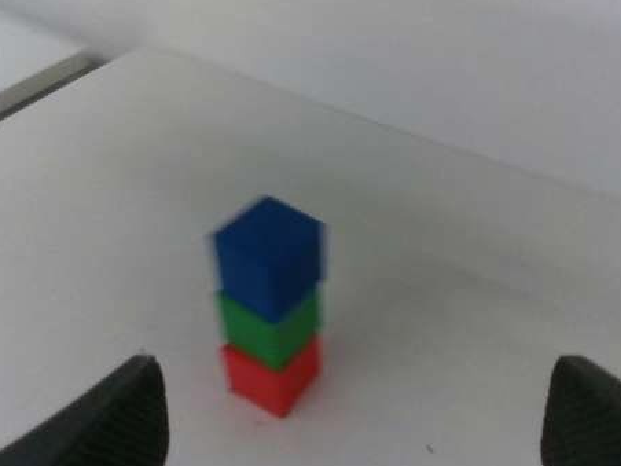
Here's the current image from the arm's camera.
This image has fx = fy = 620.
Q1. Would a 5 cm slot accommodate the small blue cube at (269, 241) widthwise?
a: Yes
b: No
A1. b: No

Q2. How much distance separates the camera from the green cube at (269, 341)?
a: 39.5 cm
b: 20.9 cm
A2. a: 39.5 cm

